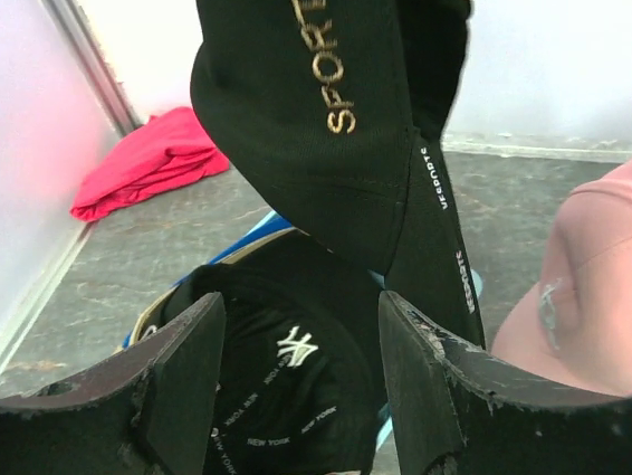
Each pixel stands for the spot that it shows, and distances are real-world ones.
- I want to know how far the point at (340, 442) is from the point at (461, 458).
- 27.1 cm
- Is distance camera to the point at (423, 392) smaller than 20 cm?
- yes
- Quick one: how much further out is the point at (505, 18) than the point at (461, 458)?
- 38.5 cm
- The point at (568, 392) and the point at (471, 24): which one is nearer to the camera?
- the point at (568, 392)
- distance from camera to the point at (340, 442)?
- 31.6 cm
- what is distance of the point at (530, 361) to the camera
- 34.9 cm
